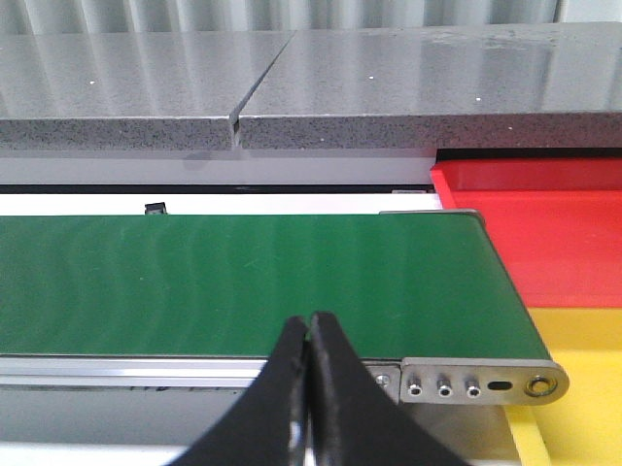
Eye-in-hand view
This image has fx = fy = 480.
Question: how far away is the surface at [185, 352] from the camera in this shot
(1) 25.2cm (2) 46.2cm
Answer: (1)

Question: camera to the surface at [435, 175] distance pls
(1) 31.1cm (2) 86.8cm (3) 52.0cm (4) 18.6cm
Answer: (3)

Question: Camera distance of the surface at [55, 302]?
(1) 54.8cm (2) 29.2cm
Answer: (2)

